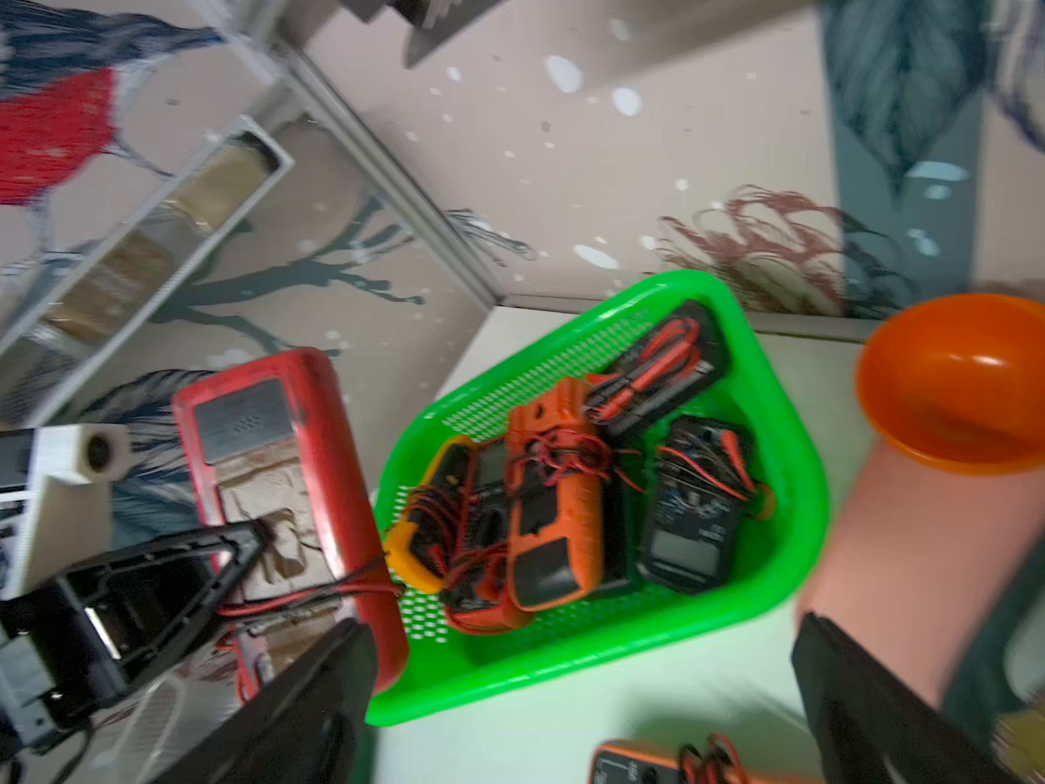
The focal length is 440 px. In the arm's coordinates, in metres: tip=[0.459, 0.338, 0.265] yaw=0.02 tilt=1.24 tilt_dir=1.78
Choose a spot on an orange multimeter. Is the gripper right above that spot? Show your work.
Orange multimeter: pixel (558, 453)
Where the gripper would land: (788, 748)
Gap right in the picture ~ -0.107 m
Gap up in the picture ~ 0.170 m
Picture right, in the arm's axes = (cos(yaw), sin(yaw)) = (cos(0.02), sin(0.02)) = (1.000, 0.020)
Picture up, in the arm's axes = (-sin(yaw), cos(yaw)) = (-0.020, 1.000)
Move = gap right * picture right + gap up * picture up = -0.107 * (1.000, 0.020) + 0.170 * (-0.020, 1.000) = (-0.110, 0.168) m
Goal = tip + move = (0.459, 0.338) + (-0.110, 0.168) = (0.349, 0.506) m
Distance to move = sqrt((-0.110)**2 + 0.168**2) = 0.201 m
Lined up (within 0.02 m)? 0.201 >= 0.02, so no
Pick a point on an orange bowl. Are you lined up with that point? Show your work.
Orange bowl: pixel (989, 385)
Where the gripper would land: (788, 748)
Gap right in the picture ~ 0.173 m
Gap up in the picture ~ 0.158 m
Picture right, in the arm's axes = (cos(yaw), sin(yaw)) = (cos(0.02), sin(0.02)) = (1.000, 0.020)
Picture up, in the arm's axes = (-sin(yaw), cos(yaw)) = (-0.020, 1.000)
Move = gap right * picture right + gap up * picture up = 0.173 * (1.000, 0.020) + 0.158 * (-0.020, 1.000) = (0.170, 0.161) m
Goal = tip + move = (0.459, 0.338) + (0.170, 0.161) = (0.629, 0.499) m
Distance to move = sqrt(0.170**2 + 0.161**2) = 0.234 m
Lined up (within 0.02 m)? 0.234 >= 0.02, so no
